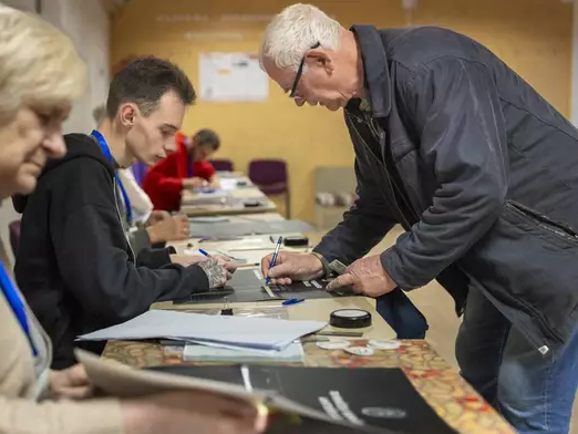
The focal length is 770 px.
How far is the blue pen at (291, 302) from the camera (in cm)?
179.0
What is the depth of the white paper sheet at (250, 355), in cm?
134.1
